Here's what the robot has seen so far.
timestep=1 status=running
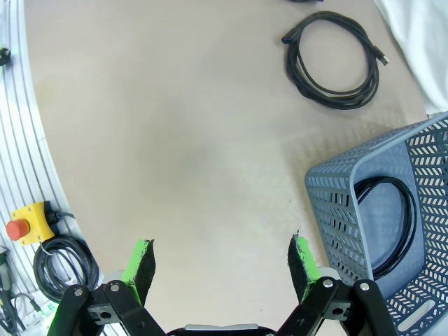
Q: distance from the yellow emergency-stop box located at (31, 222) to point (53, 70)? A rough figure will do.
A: 28 centimeters
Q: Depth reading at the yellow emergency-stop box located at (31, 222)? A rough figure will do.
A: 37 centimeters
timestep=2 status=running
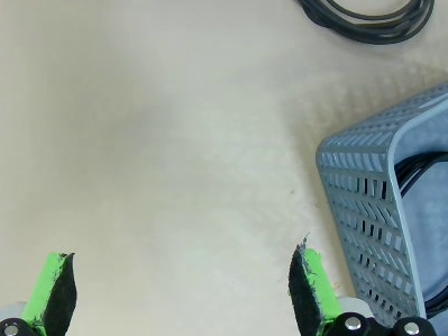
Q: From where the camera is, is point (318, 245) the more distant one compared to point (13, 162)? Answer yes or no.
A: yes
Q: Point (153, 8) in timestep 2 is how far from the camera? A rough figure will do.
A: 30 centimeters
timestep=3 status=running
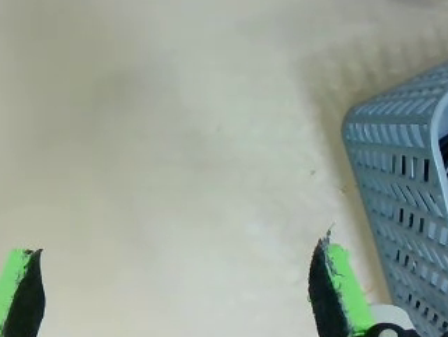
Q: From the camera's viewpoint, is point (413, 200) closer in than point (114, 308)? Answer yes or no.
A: yes
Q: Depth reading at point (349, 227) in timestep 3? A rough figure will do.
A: 35 centimeters
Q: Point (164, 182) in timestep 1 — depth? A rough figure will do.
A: 31 centimeters
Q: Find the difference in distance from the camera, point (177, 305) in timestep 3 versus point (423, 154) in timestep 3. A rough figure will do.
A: 11 centimeters
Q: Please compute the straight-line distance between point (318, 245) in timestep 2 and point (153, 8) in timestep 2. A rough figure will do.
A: 24 centimeters
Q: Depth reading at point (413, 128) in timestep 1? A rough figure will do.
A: 23 centimeters
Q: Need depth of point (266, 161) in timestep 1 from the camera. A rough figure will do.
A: 32 centimeters
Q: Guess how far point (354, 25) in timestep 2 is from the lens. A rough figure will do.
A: 32 centimeters
